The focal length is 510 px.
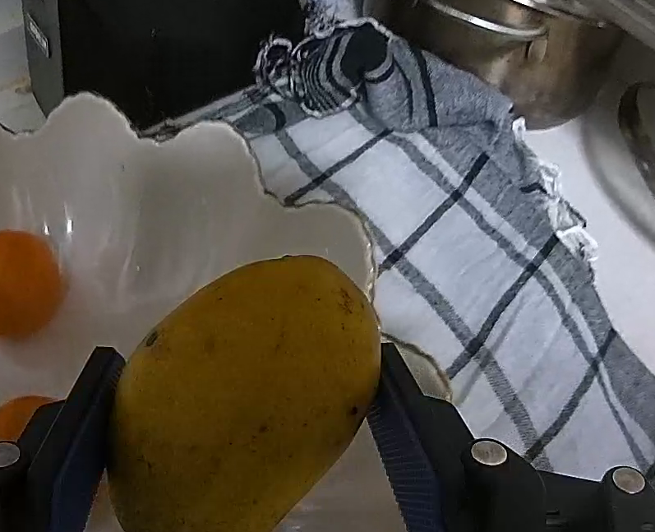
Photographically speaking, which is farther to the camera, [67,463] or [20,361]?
[20,361]

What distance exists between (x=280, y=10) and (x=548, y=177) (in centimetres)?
18.9

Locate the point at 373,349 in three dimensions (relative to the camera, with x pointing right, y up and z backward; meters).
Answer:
(0.010, -0.017, -0.104)

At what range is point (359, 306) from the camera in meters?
0.106

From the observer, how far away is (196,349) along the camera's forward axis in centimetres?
9.2

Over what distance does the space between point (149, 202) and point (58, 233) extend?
4.5 centimetres

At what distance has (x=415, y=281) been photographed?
0.807ft

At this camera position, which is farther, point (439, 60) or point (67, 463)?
point (439, 60)

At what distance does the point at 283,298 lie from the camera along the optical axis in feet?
0.329

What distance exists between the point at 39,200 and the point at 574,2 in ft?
0.959

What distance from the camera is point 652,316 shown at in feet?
0.844

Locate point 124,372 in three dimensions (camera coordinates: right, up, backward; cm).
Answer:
(-4.1, -2.3, -9.7)

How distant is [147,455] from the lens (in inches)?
3.34

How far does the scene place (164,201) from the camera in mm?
193

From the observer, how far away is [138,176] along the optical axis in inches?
7.59

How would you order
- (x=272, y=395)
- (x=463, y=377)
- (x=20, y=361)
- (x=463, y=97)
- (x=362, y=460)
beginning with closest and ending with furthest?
(x=272, y=395), (x=362, y=460), (x=20, y=361), (x=463, y=377), (x=463, y=97)

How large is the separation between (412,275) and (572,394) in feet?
0.323

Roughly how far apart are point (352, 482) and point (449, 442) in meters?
0.083

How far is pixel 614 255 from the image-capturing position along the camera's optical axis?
10.93 inches

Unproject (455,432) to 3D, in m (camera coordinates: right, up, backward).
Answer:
(0.023, -0.030, -0.085)

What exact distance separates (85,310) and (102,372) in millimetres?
116

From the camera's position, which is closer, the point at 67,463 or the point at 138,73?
the point at 67,463

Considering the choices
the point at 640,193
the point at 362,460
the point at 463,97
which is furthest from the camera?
the point at 640,193
